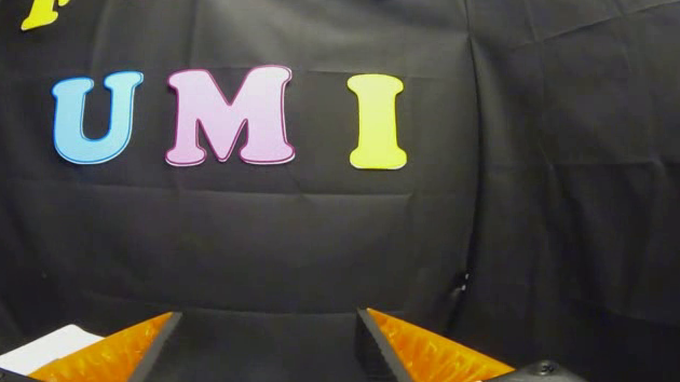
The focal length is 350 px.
How far from the camera would you say pixel x=393, y=31 is?
Answer: 970 millimeters
Report the depth value at the white cistern seen at x=32, y=350.
Answer: 405 millimeters
Give me the range from the camera to pixel x=460, y=8.
Answer: 976 millimeters
At what distance from the camera does pixel x=527, y=103 appear?
Answer: 837 millimeters
Between the white cistern seen at x=32, y=350 and pixel x=393, y=31, how far is it?
Answer: 1344 millimeters
For this image, determine the depth of pixel x=513, y=45.
Answer: 843 millimeters
What's the straight distance from pixel x=358, y=120 over to pixel x=460, y=8?
Answer: 606 millimeters
Straight-line distance, pixel x=527, y=103 to pixel x=29, y=73?
Answer: 1594 millimeters
